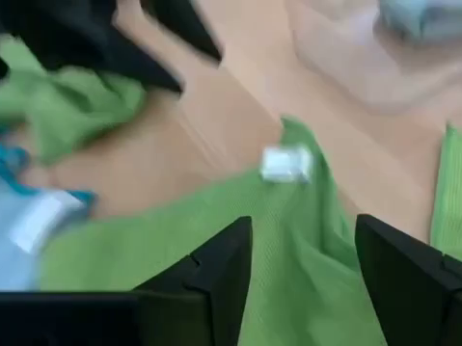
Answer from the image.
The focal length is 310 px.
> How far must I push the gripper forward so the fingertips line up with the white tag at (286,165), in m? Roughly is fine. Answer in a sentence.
Measured along the approach axis, the fingertips are short of the white tag at (286,165) by 0.11 metres.
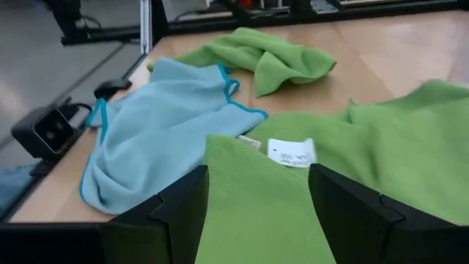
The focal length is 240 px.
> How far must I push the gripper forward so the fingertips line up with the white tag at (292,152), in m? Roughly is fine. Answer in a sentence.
Measured along the approach axis, the fingertips are short of the white tag at (292,152) by 0.13 metres.
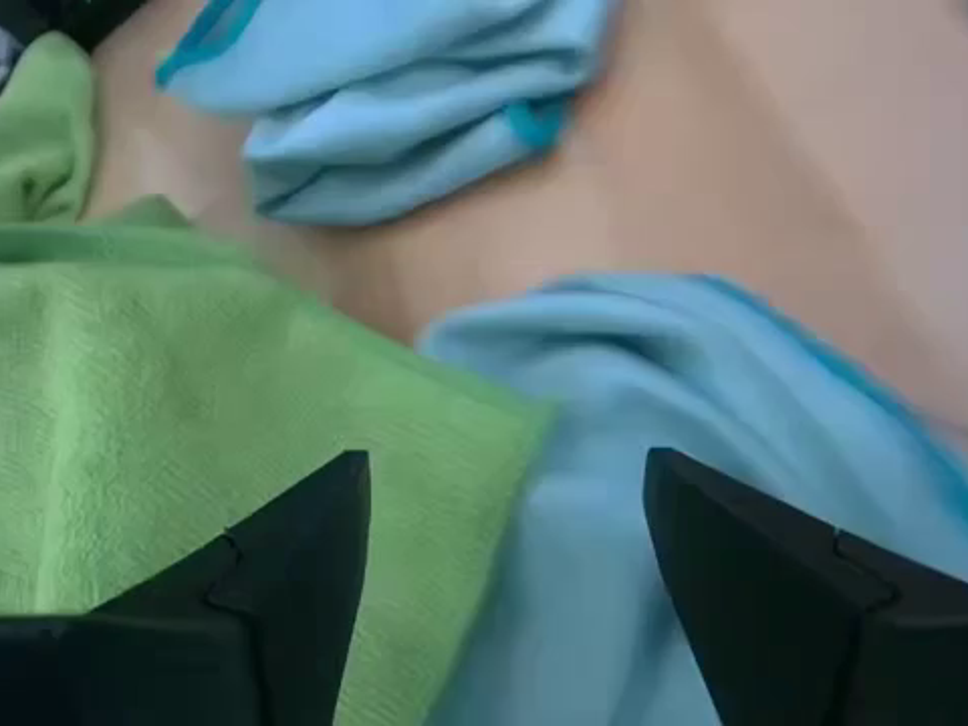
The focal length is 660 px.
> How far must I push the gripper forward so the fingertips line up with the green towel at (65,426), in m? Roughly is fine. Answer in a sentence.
Measured along the approach axis, the fingertips are short of the green towel at (65,426) by 0.03 metres.
